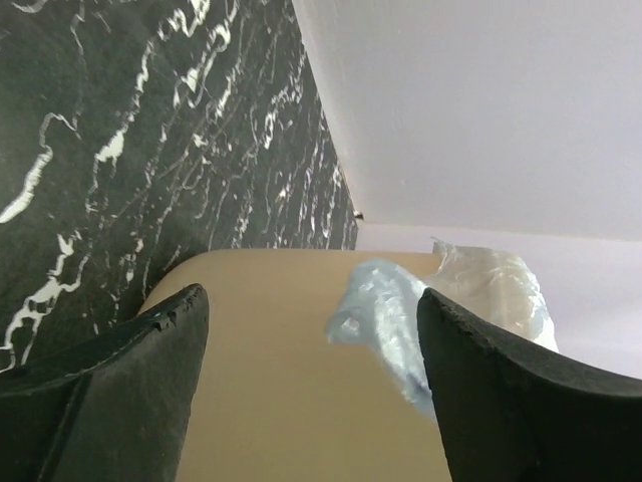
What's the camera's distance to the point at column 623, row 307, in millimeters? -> 840 mm
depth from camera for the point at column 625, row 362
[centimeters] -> 79.7 cm
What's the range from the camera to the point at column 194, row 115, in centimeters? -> 35.4 cm
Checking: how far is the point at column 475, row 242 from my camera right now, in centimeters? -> 98.5 cm
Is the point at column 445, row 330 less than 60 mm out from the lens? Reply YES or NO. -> NO
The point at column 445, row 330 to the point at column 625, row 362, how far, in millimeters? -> 885 mm
